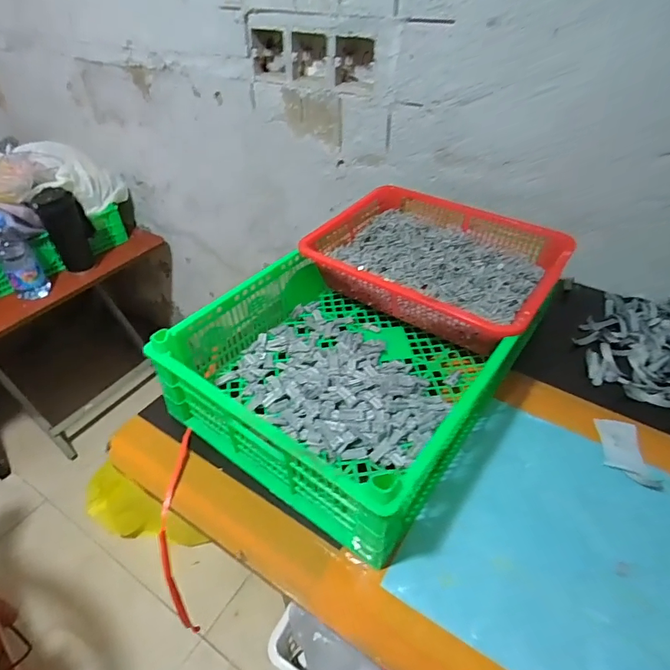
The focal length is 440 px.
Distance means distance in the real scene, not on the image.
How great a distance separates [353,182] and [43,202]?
0.687 meters

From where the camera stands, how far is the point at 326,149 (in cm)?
82.1

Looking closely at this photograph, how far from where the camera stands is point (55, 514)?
1.200 meters

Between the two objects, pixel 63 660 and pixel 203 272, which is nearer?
pixel 63 660

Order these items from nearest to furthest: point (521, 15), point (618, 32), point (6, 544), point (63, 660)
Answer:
point (618, 32) < point (521, 15) < point (63, 660) < point (6, 544)

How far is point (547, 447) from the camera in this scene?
1.516 feet

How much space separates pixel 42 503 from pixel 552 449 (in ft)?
4.407

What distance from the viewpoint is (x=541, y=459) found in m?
0.450

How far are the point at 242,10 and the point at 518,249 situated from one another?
613 mm

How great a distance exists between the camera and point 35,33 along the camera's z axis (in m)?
1.072

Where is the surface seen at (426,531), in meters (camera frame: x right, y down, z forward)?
(0.082, 0.177, 0.399)

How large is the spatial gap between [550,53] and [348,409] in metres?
0.509

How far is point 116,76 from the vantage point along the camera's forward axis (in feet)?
3.271

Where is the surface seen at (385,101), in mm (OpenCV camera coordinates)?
(80, -371, 702)

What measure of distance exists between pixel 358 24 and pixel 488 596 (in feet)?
2.436

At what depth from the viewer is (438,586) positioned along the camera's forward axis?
1.189 ft

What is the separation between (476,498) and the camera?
1.403 feet

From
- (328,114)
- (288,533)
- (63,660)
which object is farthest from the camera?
(63,660)

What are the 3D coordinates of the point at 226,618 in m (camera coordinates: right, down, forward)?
(-0.239, 0.627, 0.978)

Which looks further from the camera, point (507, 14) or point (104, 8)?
point (104, 8)

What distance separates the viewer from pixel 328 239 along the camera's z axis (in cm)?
61.5

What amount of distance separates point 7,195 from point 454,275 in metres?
0.982

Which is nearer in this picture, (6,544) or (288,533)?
(288,533)
